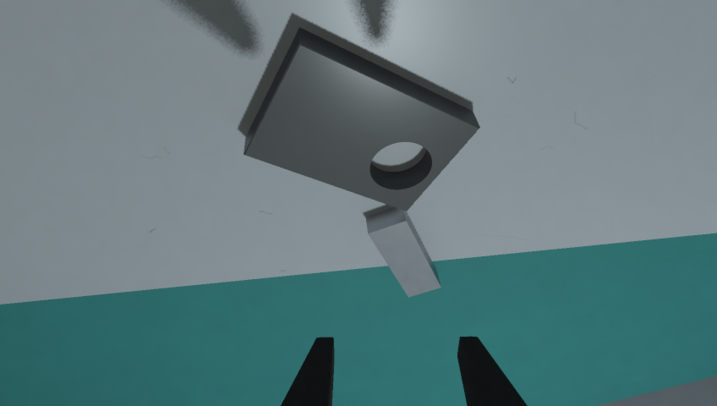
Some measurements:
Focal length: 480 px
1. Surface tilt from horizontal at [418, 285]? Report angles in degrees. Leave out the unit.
0
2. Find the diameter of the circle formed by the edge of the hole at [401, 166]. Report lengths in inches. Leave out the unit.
1.1
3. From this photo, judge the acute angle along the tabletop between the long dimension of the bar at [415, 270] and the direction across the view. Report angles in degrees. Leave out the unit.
67
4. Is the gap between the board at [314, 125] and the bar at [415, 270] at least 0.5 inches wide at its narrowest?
No.
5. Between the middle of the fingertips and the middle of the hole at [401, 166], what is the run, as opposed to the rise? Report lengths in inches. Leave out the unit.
0.8
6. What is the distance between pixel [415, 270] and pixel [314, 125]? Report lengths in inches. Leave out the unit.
4.7
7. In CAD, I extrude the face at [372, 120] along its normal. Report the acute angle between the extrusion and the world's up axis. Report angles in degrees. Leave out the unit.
0
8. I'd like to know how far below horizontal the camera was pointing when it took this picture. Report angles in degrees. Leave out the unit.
44
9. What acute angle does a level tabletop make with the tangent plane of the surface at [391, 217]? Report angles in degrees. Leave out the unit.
90
